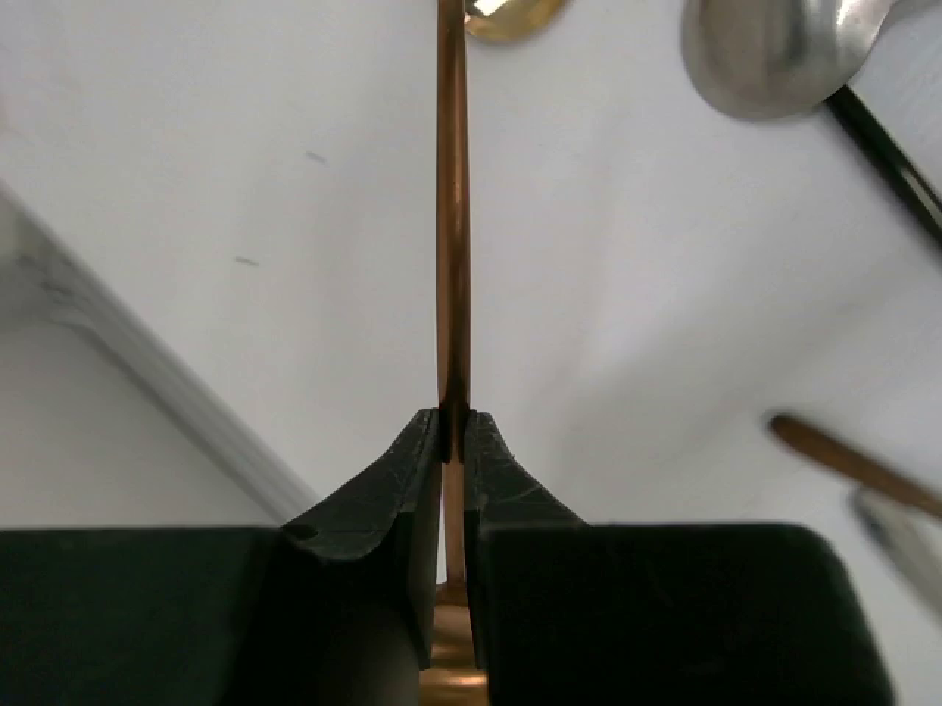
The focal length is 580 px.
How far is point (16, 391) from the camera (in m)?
0.468
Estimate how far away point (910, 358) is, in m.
0.174
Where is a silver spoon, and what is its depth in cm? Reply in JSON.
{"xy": [763, 58], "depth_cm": 15.3}
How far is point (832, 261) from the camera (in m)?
0.173
